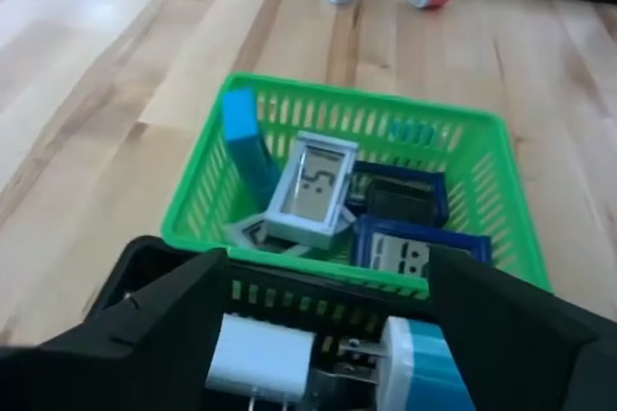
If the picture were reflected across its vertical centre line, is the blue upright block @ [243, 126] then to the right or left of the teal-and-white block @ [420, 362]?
right
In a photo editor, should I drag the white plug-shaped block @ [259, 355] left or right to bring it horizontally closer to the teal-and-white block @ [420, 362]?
right
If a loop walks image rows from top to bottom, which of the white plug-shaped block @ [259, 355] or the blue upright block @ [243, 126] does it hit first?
the blue upright block
